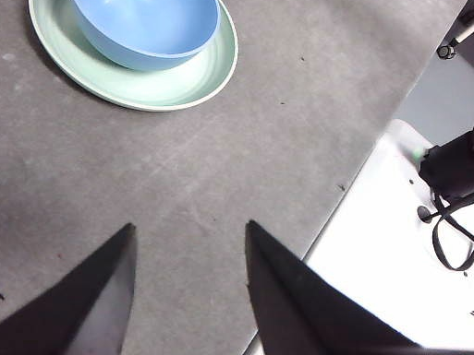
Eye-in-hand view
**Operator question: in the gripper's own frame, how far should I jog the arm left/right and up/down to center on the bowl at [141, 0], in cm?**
Left: 5.3 centimeters and up: 4.9 centimeters

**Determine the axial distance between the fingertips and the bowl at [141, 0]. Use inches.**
13.6 inches

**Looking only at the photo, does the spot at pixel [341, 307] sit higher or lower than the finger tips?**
Lower

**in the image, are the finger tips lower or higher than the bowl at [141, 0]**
Lower

